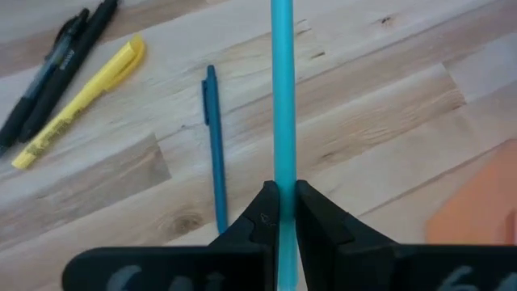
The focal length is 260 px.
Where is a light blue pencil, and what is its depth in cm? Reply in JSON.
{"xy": [281, 89], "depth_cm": 10.3}
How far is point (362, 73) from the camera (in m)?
0.23
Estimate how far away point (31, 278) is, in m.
0.19
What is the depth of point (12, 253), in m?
0.19
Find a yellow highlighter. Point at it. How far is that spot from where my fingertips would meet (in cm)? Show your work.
Where the fingertips would meet: pixel (285, 193), depth ≈ 11.0 cm
Yellow highlighter: pixel (81, 105), depth ≈ 20.5 cm
Forward = object depth - fingertip depth = 20.5 - 11.0 = 9.5 cm
Right of the fingertips ≈ -15.3 cm
Down from the fingertips ≈ -5.3 cm
Total distance = √(forward² + right² + down²) = √(9.5² + (-15.3)² + (-5.3)²) = 18.8 cm
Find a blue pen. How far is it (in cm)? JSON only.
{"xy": [215, 145], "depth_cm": 21.0}
